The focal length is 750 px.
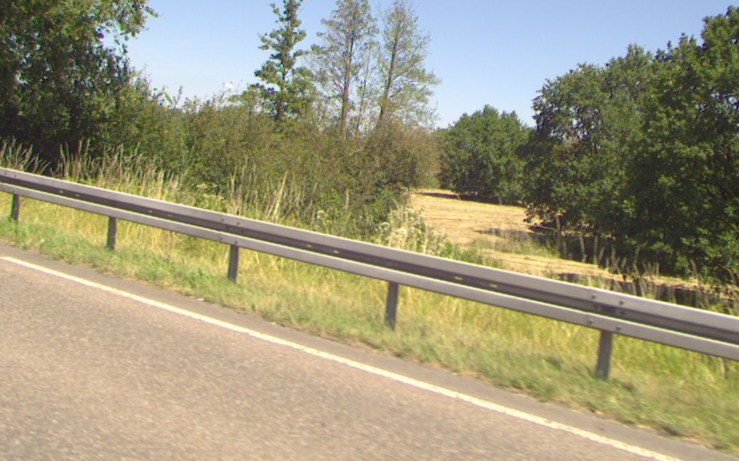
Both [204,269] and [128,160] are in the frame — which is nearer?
[204,269]

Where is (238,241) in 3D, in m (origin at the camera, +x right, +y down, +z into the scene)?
(-1.37, 0.10, 7.91)

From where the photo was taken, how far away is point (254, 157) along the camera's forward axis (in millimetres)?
25385

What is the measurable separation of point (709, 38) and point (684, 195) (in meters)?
6.52

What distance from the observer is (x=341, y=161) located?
31.5 meters

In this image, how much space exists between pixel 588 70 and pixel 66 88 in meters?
44.6

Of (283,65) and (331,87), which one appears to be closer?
(283,65)

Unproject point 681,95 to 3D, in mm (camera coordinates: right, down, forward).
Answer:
(13011, -5421, 30543)

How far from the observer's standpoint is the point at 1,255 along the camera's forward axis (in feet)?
27.2

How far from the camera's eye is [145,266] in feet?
27.1

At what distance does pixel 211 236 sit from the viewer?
815cm

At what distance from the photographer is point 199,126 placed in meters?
24.5

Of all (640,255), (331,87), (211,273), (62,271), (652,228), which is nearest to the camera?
(62,271)

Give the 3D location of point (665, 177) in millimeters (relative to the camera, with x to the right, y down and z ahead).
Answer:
(11966, -2059, 29874)

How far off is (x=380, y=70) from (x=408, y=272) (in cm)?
4929

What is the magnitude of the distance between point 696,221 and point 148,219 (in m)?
28.7

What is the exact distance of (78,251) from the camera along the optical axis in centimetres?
872

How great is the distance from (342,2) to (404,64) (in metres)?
7.74

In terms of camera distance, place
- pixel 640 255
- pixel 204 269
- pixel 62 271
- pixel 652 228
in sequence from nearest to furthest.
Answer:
1. pixel 62 271
2. pixel 204 269
3. pixel 640 255
4. pixel 652 228

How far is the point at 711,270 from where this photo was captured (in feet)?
108

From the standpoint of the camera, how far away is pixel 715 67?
3196 cm

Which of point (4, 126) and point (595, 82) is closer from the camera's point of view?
point (4, 126)

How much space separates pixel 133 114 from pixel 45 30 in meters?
3.79
